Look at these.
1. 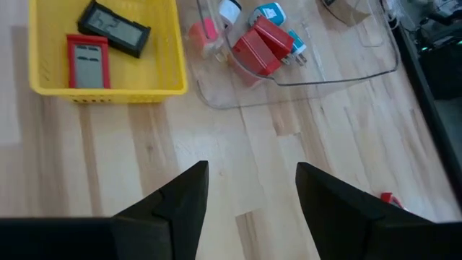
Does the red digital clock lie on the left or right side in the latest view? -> left
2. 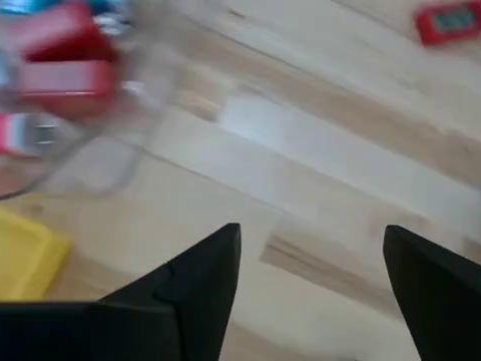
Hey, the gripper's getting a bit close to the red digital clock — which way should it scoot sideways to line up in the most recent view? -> right
